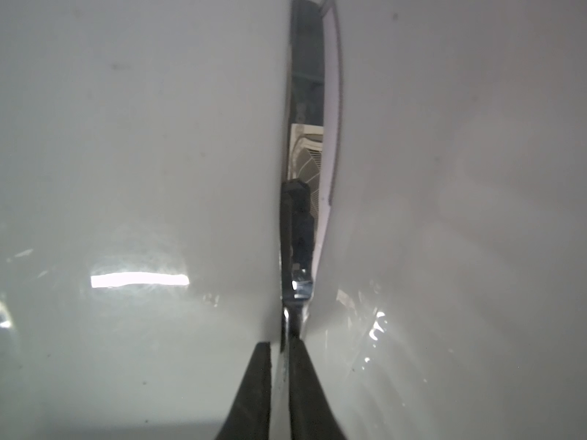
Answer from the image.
Distance of the spot at pixel x=28, y=372 relative to the spot at pixel x=0, y=388 (mm)? No need to be exact. Just the number. 14
Give the 3D distance separating the spot at pixel x=77, y=411 and the spot at pixel x=340, y=16. (in mm) No need to be exact. Just the number. 161
What's the distance to the spot at pixel x=340, y=16 from the camera position (mm)? No need to be exact. Just the number. 56
what is distance of the spot at pixel x=28, y=372 to the camera
(in mm) No need to be exact. Just the number. 85
Tell me the distance from the viewpoint to the spot at pixel x=333, y=210. (in mm) No need to be exact. Just the number. 78
How far apart, point to point, are the spot at pixel x=333, y=210 and the spot at pixel x=312, y=378 (mm)? No need to be exact. Just the number. 47
How far away from the viewer does the spot at pixel x=0, y=388 sit (mm)? No need to be exact. Just the number. 86
Guess how far the spot at pixel x=77, y=411 is from the lens. (in mm) No need to be exact. Just the number. 98
